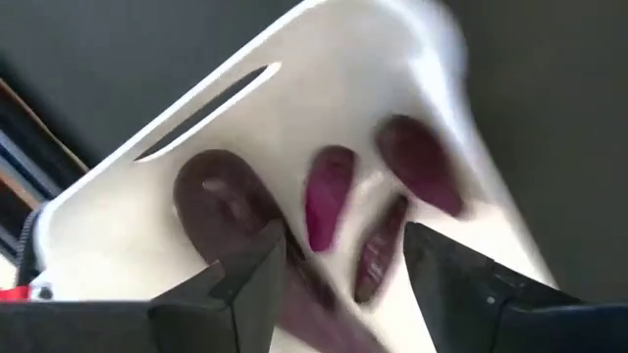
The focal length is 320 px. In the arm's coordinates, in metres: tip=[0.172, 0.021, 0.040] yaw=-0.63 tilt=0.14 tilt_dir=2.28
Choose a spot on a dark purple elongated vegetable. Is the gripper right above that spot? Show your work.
Dark purple elongated vegetable: pixel (219, 190)
Going straight down, the gripper lands at: (352, 182)
Error right in the image ≈ -0.060 m
Error up in the image ≈ 0.002 m
Image right, in the arm's axes = (cos(yaw), sin(yaw)) = (cos(-0.63), sin(-0.63)) = (0.808, -0.589)
Image up, in the arm's axes = (-sin(yaw), cos(yaw)) = (0.589, 0.808)
Move = error right × image right + error up × image up = -0.060 × (0.808, -0.589) + 0.002 × (0.589, 0.808) = (-0.047, 0.037) m
Goal = tip + move = (0.172, 0.021) + (-0.047, 0.037) = (0.125, 0.058) m
Length of the move = √((-0.047)² + 0.037²) = 0.060 m
Lined up (within 0.02 m)? 0.060 ≥ 0.02, so no
